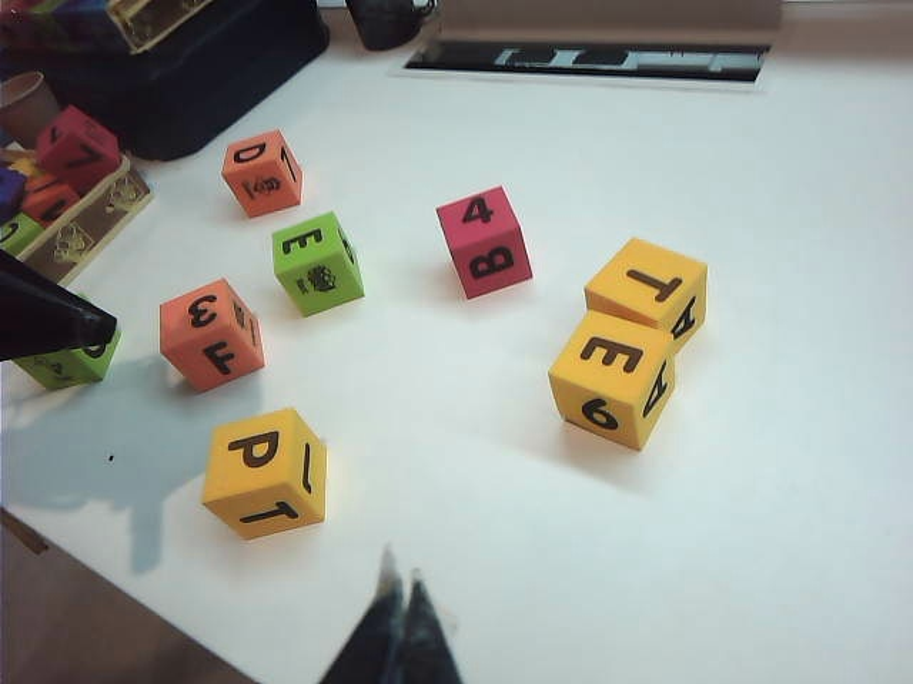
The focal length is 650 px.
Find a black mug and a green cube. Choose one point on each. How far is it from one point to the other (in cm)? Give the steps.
Black mug: pixel (388, 24), depth ≈ 75.7 cm
Green cube: pixel (315, 262), depth ≈ 46.8 cm
Gap in the image plane ≈ 31.1 cm
Depth gap = 75.7 - 46.8 = 28.9 cm
Straight-line distance = sqrt(gap in the image plane^2 + depth gap^2) = sqrt(31.1^2 + 28.9^2) = 42.5 cm
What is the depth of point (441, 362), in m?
0.440
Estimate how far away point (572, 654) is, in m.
0.305
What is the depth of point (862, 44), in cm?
54.8
